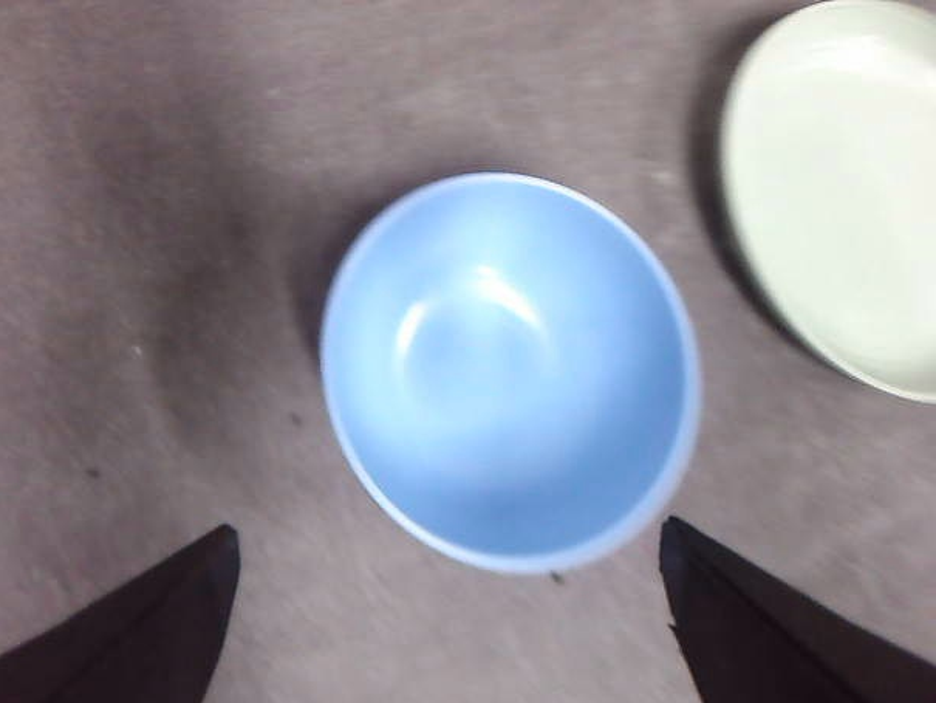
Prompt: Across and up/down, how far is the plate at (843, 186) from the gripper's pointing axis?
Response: Move the gripper 19.4 cm right and 3.4 cm up.

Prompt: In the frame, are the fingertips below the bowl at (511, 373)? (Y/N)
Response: Y.

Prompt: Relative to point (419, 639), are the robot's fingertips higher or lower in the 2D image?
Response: The robot's fingertips are higher in the 2D image.

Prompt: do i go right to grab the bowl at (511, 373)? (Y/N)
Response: Y

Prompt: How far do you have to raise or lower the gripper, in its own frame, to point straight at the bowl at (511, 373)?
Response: The up/down offset of the bowl at (511, 373) from the tool axis, in the end effector's frame, is 3.3 cm down.

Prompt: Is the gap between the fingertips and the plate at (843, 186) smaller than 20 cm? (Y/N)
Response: N

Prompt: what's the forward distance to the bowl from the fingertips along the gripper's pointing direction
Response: The bowl is 17.0 cm ahead.

